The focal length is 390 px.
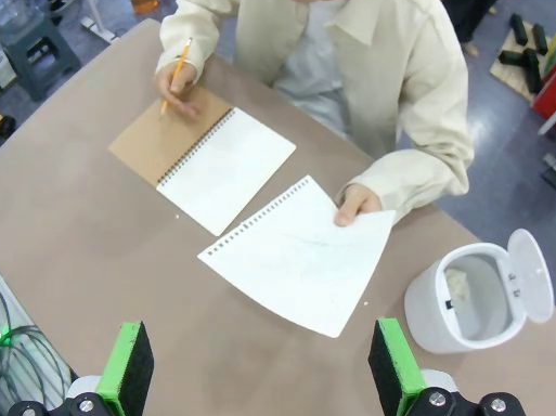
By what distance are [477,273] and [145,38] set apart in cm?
80.6

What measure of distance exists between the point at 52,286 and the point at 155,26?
602mm

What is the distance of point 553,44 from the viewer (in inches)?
76.44

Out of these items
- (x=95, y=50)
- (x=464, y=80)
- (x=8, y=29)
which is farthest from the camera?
(x=95, y=50)

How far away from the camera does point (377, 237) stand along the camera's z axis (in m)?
0.527

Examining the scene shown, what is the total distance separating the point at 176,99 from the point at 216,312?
0.360 meters

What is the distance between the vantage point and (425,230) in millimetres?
617

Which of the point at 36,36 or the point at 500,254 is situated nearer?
the point at 500,254

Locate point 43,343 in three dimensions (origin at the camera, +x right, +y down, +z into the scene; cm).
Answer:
(-48.2, 26.6, 67.2)

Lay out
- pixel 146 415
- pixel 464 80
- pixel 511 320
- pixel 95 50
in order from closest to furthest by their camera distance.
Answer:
pixel 511 320 → pixel 146 415 → pixel 464 80 → pixel 95 50

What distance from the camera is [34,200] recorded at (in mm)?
643

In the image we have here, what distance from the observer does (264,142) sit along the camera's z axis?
2.231ft

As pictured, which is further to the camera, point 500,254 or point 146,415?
point 146,415

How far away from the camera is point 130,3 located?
2.139 meters

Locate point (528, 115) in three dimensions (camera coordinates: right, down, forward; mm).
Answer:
(1367, -538, 1832)

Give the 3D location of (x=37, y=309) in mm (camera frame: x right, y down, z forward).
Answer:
(-409, 163, 566)

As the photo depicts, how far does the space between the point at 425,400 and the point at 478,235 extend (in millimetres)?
1693

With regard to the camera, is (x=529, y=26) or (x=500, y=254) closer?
(x=500, y=254)

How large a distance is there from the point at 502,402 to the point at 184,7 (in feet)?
2.724

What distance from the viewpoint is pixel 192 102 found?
2.352 ft

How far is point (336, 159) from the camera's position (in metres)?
0.667

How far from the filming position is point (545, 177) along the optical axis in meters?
1.684

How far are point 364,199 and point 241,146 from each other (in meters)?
0.243
